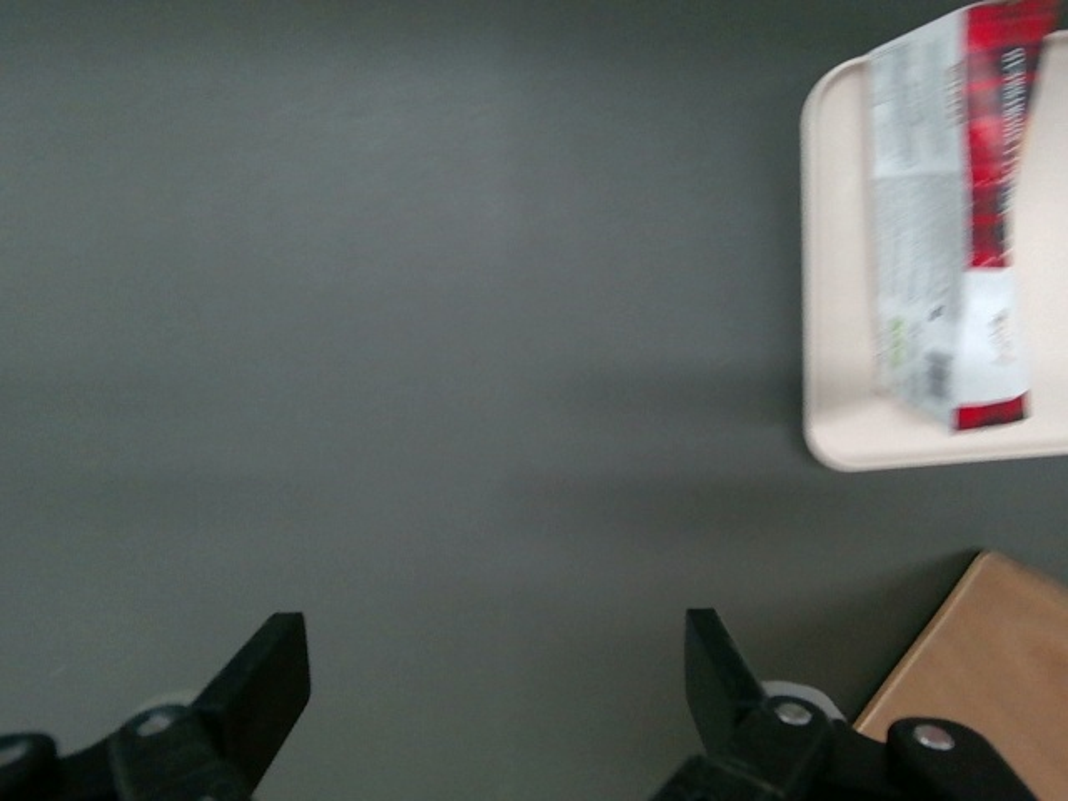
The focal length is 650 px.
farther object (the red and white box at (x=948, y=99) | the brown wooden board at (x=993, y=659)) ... the brown wooden board
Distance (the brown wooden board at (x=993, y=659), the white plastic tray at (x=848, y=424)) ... 6.8 inches
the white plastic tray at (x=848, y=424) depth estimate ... 17.8 inches
